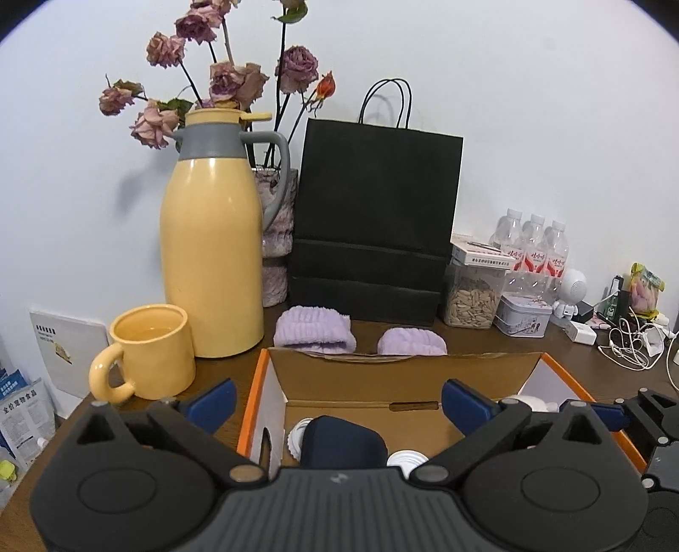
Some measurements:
### Checking: how far is point (453, 72) from point (169, 269), in metres? Answer in JSON.
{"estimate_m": 0.610}

### Checking: how far is point (210, 351) from point (217, 156), in metres? Answer in JSON.
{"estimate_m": 0.242}

### Checking: how far is point (72, 303) from point (143, 269), in metres? Answer in JSON.
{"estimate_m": 0.334}

### Is point (453, 72) farther from the camera than point (87, 205), or is it the other way around? Answer in JSON.
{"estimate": "point (87, 205)"}

### Would you say point (169, 269) or point (143, 269) is farther from the camera? Answer in JSON.
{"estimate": "point (143, 269)"}

### Is it the case that point (217, 156) is closer to the camera than point (210, 351)? Answer in JSON.
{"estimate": true}

### Let me know the depth of point (72, 303). I need it in metres. Answer in JSON.
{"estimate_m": 0.678}

